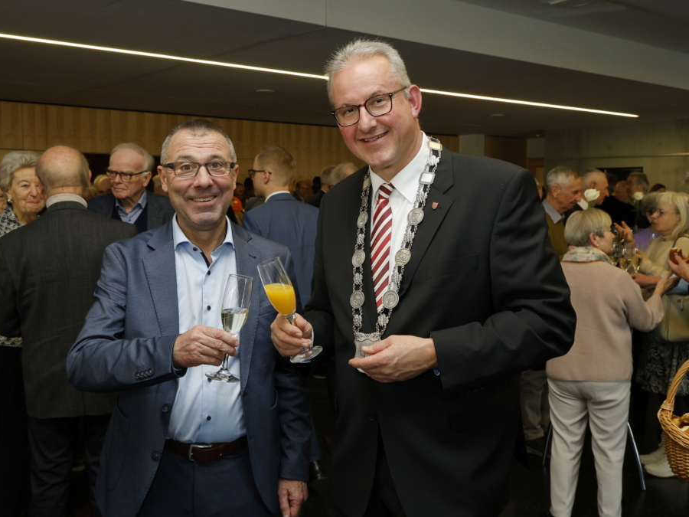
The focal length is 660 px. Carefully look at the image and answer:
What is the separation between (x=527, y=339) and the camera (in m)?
1.58

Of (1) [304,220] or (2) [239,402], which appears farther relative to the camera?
(1) [304,220]

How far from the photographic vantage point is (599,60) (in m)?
7.88

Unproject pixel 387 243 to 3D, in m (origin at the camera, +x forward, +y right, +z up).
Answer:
(1.76, 0.11, 0.04)

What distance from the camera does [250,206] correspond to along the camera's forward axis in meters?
6.58

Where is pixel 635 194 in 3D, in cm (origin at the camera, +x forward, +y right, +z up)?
(628, 271, 59)

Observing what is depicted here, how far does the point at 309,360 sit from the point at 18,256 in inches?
67.1

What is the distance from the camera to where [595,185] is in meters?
6.01

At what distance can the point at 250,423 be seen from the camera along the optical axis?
6.20 feet

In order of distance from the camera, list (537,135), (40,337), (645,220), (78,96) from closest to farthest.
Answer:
(40,337) → (645,220) → (78,96) → (537,135)

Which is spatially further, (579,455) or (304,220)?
(304,220)

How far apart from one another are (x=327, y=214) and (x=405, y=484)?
79 centimetres

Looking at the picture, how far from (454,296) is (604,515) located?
2.61 metres

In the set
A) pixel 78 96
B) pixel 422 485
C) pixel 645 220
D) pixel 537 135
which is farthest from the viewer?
pixel 537 135

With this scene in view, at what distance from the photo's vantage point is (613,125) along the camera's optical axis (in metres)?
14.2

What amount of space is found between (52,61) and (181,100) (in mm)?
3201

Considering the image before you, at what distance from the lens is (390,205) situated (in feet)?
5.93

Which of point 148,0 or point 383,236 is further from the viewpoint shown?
point 148,0

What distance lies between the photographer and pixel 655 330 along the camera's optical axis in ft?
14.2

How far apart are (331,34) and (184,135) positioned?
4221 mm

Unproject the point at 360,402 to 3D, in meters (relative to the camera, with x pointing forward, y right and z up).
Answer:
(1.75, 0.04, -0.38)

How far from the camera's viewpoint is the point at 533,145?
699 inches

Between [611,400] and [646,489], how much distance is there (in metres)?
1.04
